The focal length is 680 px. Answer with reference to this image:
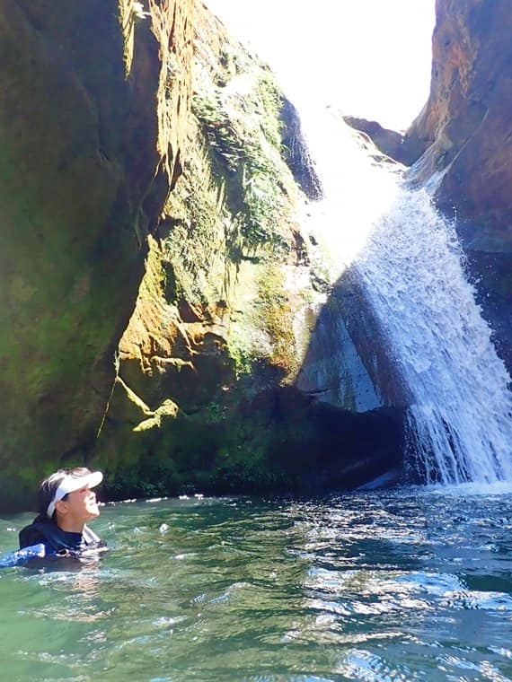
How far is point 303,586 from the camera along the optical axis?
4545 millimetres

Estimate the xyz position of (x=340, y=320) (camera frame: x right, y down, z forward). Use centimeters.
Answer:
(163, -39, 1317)

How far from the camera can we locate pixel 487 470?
12021 mm

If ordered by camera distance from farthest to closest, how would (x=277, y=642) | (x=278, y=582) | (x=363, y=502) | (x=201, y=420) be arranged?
(x=201, y=420) → (x=363, y=502) → (x=278, y=582) → (x=277, y=642)

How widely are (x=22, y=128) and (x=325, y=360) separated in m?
6.78

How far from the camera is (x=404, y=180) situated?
820 inches

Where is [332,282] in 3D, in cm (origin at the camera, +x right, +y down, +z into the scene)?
(158, -121, 1409)

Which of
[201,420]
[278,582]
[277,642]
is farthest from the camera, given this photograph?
[201,420]

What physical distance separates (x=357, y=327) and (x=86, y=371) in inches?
241

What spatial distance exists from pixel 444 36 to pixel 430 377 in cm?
1185

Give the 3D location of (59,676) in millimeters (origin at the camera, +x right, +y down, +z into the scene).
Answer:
(-858, 1465, 2983)

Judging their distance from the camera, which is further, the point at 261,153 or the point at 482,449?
the point at 261,153

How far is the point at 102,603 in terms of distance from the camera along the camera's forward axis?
4.15 metres

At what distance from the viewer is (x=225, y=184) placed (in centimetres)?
1408

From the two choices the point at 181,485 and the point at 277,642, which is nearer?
the point at 277,642

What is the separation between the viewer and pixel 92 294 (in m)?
8.50

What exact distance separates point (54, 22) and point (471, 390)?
9879 millimetres

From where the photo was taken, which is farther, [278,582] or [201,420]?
[201,420]

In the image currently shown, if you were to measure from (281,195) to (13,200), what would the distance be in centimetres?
843

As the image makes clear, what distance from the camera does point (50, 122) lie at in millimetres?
7357

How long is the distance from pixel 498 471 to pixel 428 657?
31.3ft

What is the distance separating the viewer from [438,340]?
1405 centimetres

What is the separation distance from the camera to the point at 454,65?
19.5 meters
